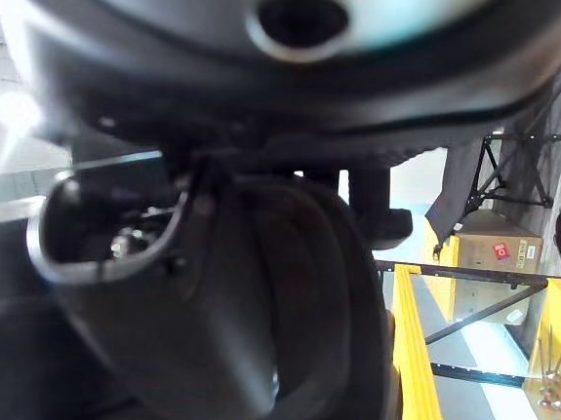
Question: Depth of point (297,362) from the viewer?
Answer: Approximately 3.0 inches

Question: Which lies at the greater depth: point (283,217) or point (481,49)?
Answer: Point (283,217)

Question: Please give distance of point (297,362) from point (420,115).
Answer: Approximately 2.6 inches

